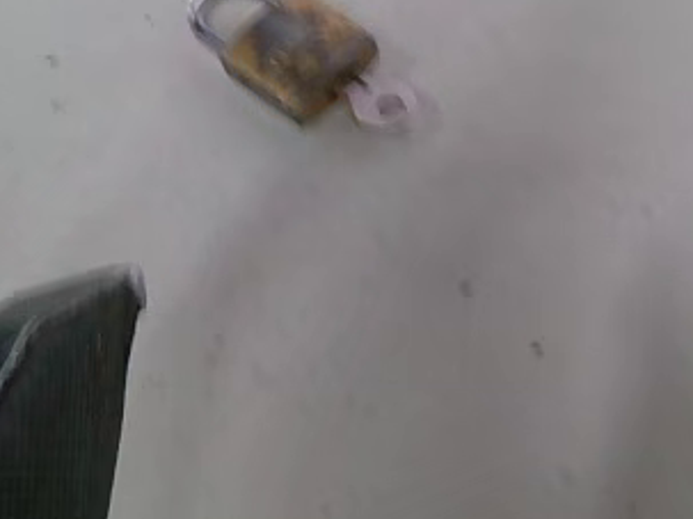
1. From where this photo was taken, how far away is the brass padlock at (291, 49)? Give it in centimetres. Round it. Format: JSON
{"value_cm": 17}
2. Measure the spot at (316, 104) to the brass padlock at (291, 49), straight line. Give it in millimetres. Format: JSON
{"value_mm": 13}
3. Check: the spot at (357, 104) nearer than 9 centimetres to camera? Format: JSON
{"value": false}
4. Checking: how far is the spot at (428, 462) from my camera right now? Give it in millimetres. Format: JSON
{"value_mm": 136}
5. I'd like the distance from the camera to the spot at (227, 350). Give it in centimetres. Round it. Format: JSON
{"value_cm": 15}
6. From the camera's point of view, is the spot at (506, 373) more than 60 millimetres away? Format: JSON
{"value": true}
